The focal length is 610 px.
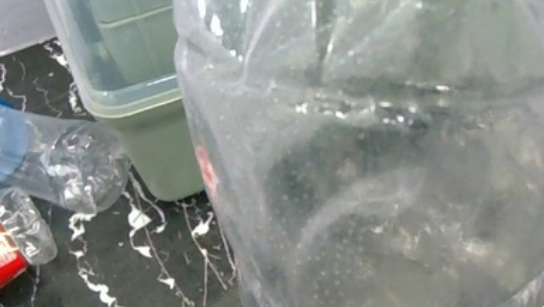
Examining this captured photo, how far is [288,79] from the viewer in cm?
7.1

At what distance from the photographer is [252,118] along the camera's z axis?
0.239 feet

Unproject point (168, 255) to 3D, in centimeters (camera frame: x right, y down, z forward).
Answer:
(-6.9, 7.1, 43.6)

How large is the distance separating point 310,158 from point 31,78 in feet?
1.855

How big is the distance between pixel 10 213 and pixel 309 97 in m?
0.392

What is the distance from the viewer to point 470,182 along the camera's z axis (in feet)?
0.227

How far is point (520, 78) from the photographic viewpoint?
0.068 metres

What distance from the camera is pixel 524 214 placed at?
7.2 cm

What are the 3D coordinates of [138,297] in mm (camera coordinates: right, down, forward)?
(-86, 96, 416)

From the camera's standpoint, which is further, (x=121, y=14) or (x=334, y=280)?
(x=121, y=14)

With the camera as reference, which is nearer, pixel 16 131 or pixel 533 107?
pixel 533 107

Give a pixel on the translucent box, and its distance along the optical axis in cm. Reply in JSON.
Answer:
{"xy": [114, 17], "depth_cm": 36.3}

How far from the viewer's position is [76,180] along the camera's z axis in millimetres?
454

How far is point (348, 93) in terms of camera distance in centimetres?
6.8

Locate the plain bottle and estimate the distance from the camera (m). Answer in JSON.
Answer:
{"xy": [402, 144], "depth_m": 0.068}

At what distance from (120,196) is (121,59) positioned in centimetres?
13.3

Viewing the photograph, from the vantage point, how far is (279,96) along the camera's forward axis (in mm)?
72

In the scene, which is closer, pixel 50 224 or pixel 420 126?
pixel 420 126

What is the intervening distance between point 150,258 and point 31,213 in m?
0.079
